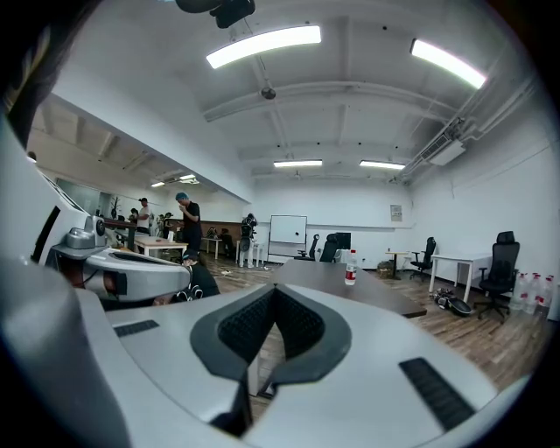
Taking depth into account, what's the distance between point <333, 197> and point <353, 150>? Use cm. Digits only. 158.9
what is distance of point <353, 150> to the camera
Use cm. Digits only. 303.6
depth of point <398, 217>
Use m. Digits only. 3.526
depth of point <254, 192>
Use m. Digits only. 4.873
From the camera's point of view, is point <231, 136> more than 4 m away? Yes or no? No.
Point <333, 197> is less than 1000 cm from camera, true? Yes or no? Yes.
